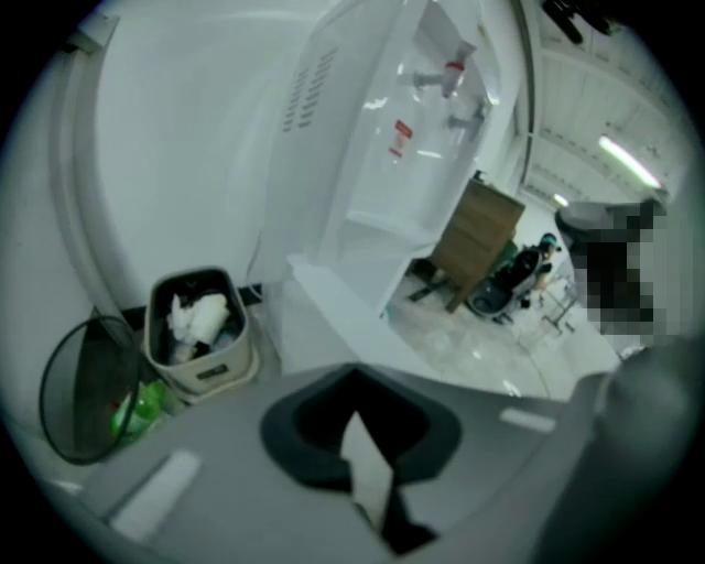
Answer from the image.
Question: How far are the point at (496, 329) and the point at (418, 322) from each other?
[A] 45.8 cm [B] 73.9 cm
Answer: B

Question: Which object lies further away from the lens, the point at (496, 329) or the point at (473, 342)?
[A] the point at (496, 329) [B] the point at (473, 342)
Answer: A

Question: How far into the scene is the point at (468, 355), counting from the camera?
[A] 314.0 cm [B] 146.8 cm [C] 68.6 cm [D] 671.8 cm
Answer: C

